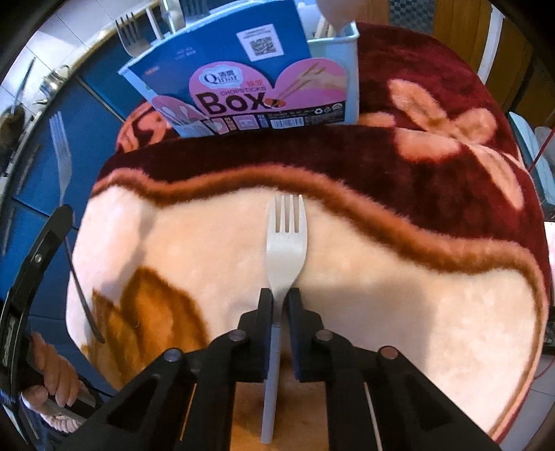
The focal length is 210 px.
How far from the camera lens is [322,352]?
73mm

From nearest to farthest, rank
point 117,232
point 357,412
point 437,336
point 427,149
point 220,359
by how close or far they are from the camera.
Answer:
point 357,412
point 220,359
point 437,336
point 427,149
point 117,232

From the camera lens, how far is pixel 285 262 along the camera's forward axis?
4.82 inches

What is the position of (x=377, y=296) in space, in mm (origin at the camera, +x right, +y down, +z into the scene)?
(57, 31, 109)

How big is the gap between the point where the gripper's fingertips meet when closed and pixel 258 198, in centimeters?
6.8

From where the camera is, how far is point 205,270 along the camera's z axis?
14.1cm

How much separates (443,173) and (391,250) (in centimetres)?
7.6

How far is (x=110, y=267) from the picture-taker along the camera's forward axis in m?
0.173

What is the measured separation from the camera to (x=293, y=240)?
12.5 centimetres

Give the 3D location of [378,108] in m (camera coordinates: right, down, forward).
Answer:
(0.098, -0.130, 0.162)

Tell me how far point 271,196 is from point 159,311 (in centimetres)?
12.3

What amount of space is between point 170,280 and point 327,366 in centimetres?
13.0

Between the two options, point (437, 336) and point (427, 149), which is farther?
point (427, 149)

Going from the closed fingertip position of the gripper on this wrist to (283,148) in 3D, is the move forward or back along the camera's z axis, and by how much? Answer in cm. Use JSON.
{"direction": "forward", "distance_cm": 2.2}

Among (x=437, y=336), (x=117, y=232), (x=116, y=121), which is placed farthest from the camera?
(x=116, y=121)

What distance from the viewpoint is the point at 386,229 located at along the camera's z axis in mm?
117

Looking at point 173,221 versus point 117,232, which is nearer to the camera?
point 173,221

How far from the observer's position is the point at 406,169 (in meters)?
0.123

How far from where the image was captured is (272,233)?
0.128 metres

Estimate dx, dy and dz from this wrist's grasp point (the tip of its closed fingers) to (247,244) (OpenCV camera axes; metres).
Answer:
(-0.021, -0.034, 0.008)

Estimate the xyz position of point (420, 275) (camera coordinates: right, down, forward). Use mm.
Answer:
(85, 20, 104)

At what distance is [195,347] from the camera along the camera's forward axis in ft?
0.418

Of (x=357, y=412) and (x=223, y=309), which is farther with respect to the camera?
(x=223, y=309)

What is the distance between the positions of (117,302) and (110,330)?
3.5cm

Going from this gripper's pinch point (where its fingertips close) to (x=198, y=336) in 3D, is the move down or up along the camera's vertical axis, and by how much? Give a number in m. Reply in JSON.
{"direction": "down", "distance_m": 0.029}

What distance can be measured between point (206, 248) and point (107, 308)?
0.477 feet

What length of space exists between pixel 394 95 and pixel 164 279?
27.0cm
